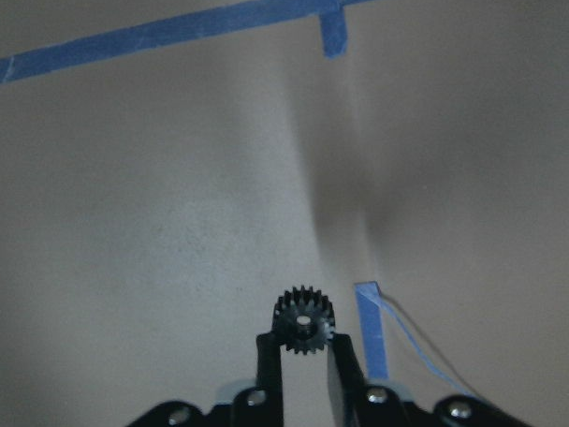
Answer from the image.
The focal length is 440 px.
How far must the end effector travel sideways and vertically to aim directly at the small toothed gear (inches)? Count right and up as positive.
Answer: [0.0, 0.4]
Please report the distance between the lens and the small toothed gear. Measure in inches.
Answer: 6.6
